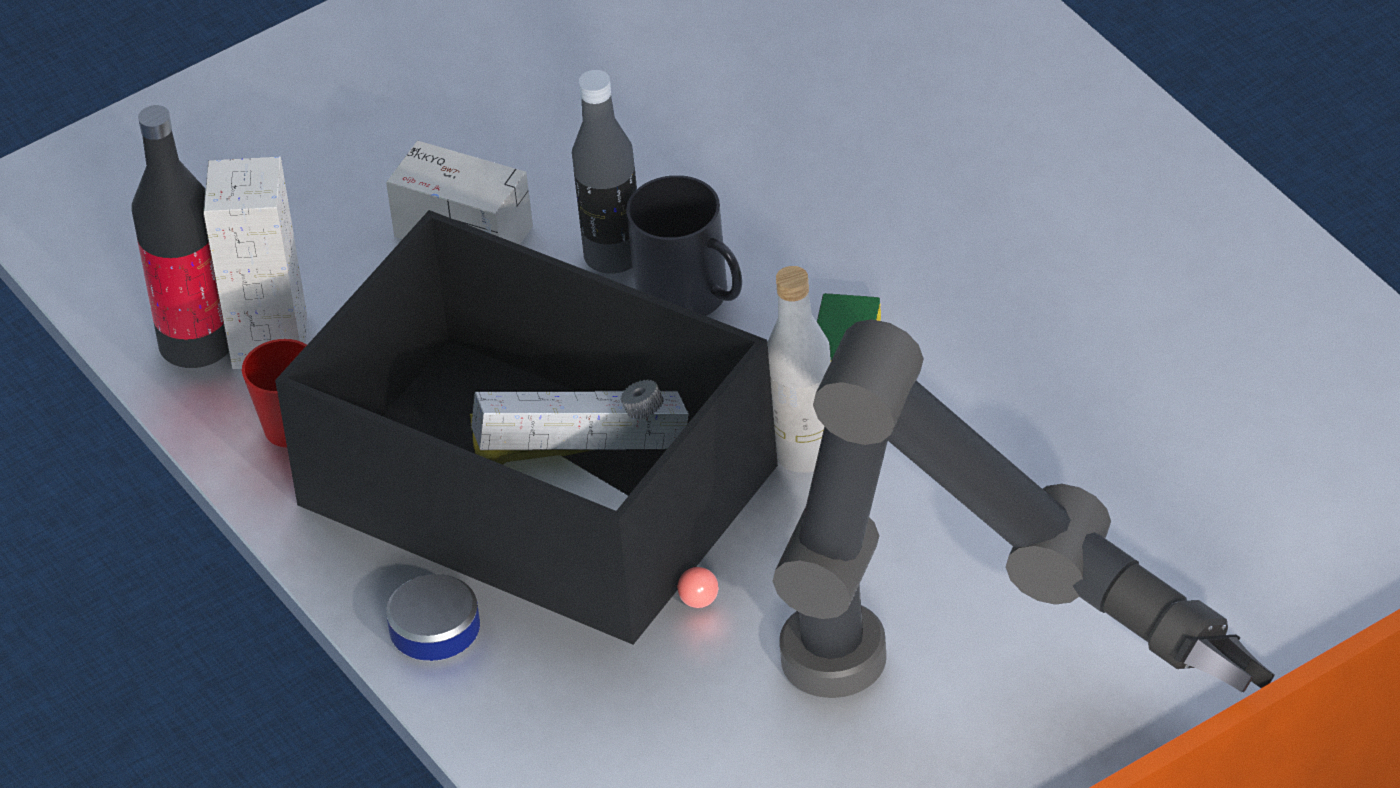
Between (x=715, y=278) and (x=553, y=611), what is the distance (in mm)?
426

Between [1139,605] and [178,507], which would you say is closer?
[1139,605]

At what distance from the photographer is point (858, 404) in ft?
15.435

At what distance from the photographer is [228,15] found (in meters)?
6.900

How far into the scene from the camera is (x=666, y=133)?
5.545 meters

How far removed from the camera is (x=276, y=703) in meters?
6.076

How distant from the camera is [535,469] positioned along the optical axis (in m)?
5.173

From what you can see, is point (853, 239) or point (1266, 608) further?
point (853, 239)

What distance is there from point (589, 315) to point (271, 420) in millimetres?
324

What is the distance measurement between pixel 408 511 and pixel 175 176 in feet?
1.314

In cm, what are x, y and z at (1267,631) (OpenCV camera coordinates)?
(52.1, 21.8, 501.6)

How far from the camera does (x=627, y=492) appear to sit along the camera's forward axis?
5.191m

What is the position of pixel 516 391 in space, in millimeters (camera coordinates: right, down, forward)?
(-178, -2, 5296)

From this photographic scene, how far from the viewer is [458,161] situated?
5.425m

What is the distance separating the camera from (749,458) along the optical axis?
5143mm

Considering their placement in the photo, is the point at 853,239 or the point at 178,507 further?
the point at 178,507

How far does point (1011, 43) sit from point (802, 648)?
34.71 inches
